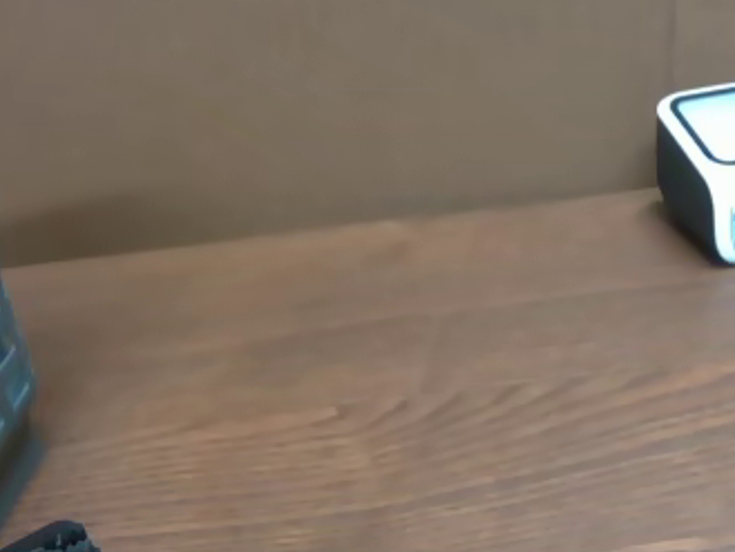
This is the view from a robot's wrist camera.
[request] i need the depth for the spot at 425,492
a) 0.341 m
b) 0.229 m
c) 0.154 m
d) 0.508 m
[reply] a) 0.341 m
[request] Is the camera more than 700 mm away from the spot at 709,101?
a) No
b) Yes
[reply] a) No
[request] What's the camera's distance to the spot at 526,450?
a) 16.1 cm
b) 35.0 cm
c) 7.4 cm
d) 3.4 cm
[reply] b) 35.0 cm
